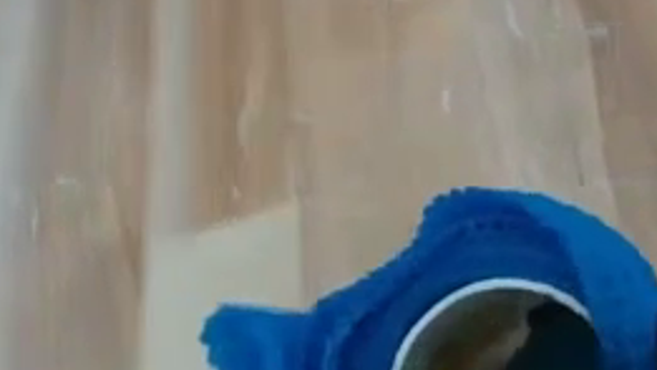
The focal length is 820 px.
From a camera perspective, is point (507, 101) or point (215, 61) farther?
point (215, 61)

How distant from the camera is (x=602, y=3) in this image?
18.7cm

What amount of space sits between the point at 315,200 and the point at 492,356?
0.089 m

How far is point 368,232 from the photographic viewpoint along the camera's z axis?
0.602 feet

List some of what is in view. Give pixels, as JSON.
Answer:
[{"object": "bandage", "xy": [466, 336]}]

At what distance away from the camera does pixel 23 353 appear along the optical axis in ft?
0.693

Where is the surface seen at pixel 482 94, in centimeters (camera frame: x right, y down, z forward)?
(3.6, -2.1, 18.9)

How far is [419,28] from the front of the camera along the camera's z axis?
0.688ft

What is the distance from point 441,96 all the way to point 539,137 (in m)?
0.029

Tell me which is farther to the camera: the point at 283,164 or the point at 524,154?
the point at 283,164

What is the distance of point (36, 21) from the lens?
0.921ft

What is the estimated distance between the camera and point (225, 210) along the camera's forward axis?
0.206 metres

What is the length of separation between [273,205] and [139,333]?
1.61 inches

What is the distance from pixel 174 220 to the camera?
0.693ft

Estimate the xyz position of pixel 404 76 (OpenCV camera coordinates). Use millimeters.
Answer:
(19, -27, 203)

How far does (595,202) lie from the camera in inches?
6.34

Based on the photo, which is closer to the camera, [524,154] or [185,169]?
[524,154]

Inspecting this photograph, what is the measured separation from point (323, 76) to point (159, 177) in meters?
0.048
